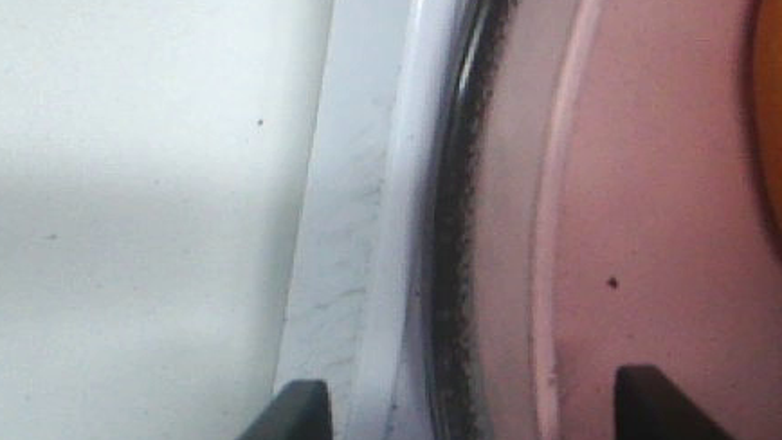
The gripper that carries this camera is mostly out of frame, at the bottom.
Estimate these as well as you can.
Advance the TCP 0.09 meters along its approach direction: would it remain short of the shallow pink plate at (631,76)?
no
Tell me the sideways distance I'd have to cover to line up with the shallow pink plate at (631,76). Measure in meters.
0.029 meters right
